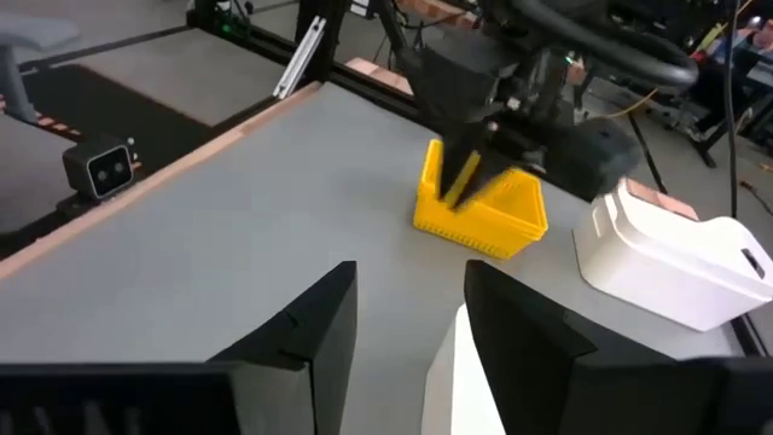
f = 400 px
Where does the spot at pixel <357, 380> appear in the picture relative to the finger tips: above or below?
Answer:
below
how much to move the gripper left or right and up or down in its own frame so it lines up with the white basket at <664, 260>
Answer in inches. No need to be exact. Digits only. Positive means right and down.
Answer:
+12, +6
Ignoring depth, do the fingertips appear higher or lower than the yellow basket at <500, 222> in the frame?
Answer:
lower
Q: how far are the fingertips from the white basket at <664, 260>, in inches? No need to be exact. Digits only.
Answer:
18
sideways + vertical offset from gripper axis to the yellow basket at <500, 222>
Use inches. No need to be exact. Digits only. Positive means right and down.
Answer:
+5, +4
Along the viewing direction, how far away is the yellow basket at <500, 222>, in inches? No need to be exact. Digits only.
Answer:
17
